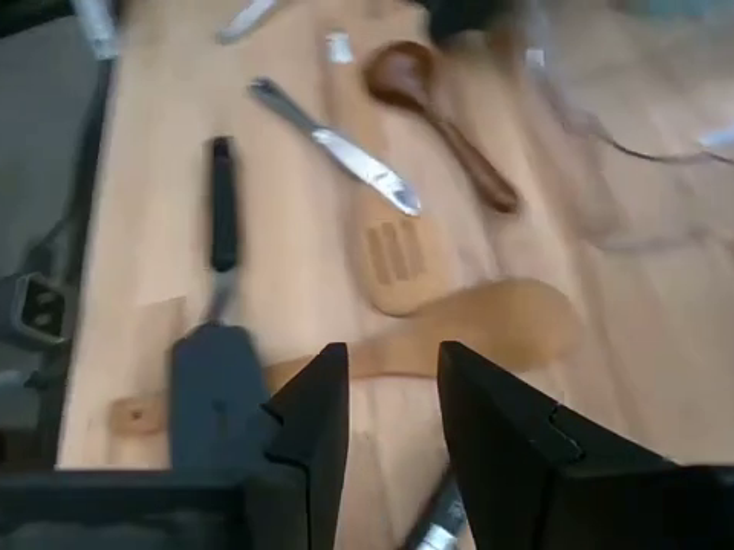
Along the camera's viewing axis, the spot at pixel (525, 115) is 37.2 cm out.
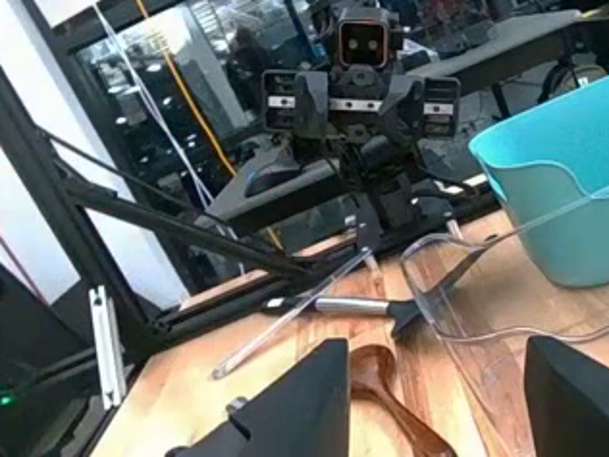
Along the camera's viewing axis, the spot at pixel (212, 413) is 58.1 cm out.
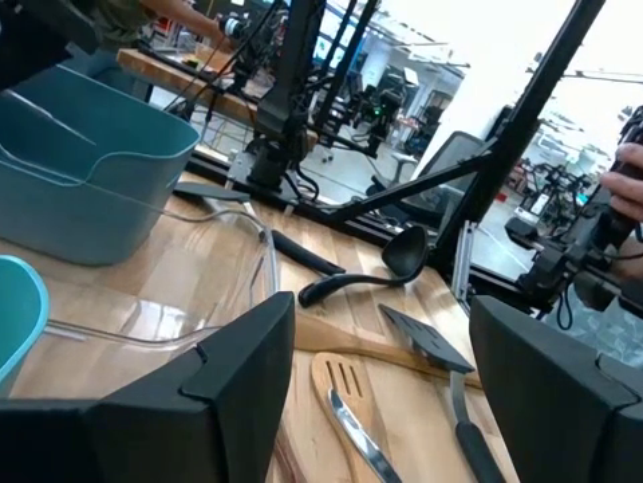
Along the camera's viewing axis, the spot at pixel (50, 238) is 37.4 cm out.
